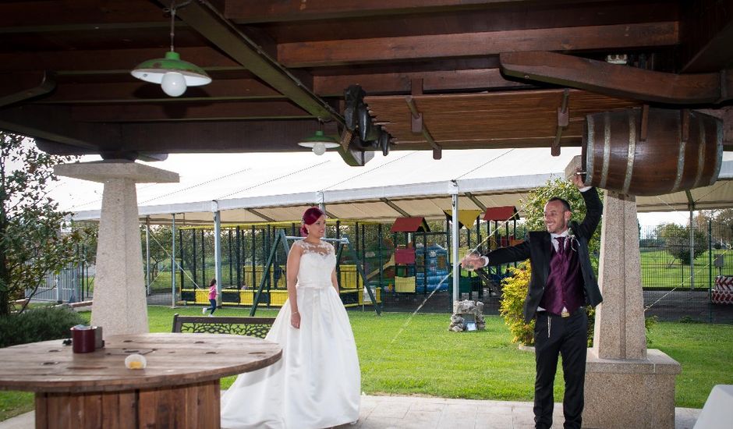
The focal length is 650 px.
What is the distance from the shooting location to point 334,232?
25.0 meters

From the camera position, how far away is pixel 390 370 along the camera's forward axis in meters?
8.14

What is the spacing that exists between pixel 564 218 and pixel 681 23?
1.60 m

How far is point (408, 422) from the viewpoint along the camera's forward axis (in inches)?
222

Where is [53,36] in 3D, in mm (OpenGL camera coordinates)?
(-2017, 1148, -4219)

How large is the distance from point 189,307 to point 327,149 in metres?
13.6

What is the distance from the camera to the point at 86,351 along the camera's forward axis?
3844mm

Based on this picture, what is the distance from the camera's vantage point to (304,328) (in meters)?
5.48

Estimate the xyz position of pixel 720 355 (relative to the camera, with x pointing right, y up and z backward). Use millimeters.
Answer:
(4907, -1953, -9086)

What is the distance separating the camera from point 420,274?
2002 cm

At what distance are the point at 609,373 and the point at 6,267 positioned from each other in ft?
27.6

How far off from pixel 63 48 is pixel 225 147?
2052 millimetres

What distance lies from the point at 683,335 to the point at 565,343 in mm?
7630

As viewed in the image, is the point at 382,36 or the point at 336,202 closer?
the point at 382,36

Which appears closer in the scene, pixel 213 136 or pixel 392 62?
pixel 392 62

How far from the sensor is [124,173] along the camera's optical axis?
623cm

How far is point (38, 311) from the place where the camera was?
9422 mm

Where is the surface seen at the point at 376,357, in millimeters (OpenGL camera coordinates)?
(136, -2003, -9164)

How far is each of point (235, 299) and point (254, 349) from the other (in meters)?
14.7

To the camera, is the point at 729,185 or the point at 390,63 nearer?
the point at 390,63

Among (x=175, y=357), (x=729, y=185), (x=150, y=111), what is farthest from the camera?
(x=729, y=185)

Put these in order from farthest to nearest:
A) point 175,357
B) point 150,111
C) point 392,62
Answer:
point 150,111
point 392,62
point 175,357

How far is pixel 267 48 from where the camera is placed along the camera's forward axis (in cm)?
391
